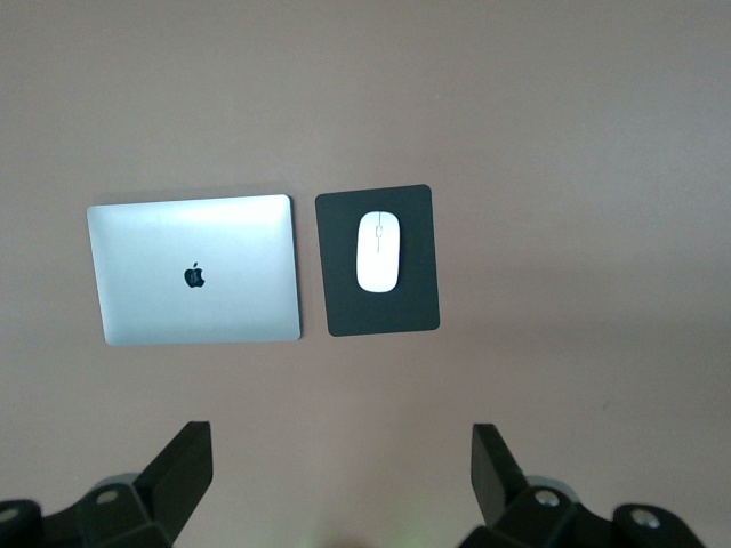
[request] For a person standing opposite the camera and facing it, which side of the silver laptop is the white mouse on from their point of view, right or left?
Options: right | left
[reply] left
[request] Switching this landscape shot to portrait by rotating it 90 degrees to the left, is the silver laptop above or below the white mouse?
Options: above | below
[reply] below
[request] If your backpack had only a little room left, which would be harder to squeeze in: the white mouse or the silver laptop?
Options: the white mouse | the silver laptop
[reply] the silver laptop
